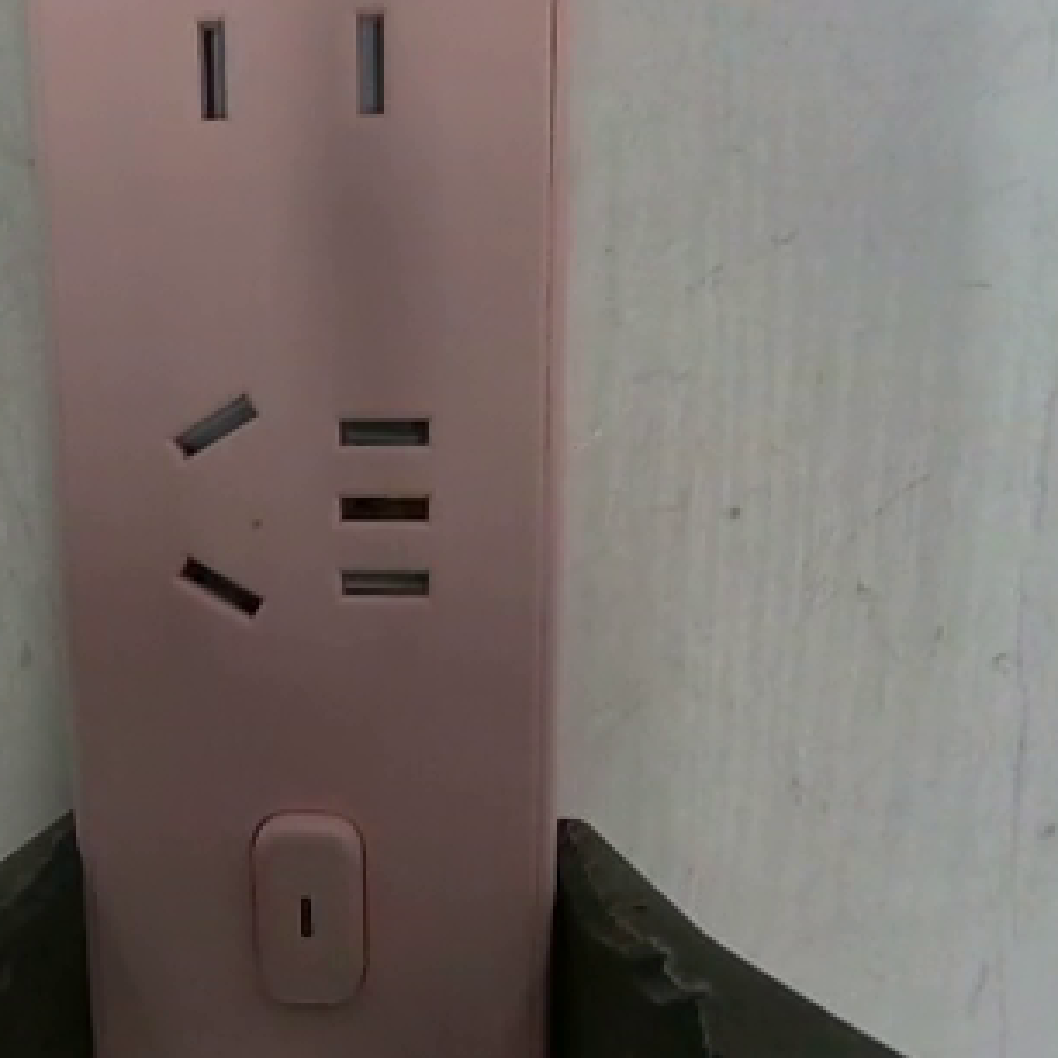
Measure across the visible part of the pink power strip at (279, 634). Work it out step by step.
Actual size ≈ 4.2 cm
Edge pixels: (68, 638), (552, 630)
Size in the image = √((552 - 68)² + (638 - 630)²) = 484 px
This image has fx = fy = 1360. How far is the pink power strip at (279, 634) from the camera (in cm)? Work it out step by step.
Distance = focal length × actual size / size in the image = 1360 × 4.2 / 484 = 11.8 cm
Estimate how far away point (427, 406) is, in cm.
11.1
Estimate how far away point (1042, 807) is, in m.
0.172
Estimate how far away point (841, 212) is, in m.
0.149
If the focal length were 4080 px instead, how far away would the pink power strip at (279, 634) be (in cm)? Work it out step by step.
Distance = focal length × actual size / size in the image = 4080 × 4.2 / 484 = 35.4 cm
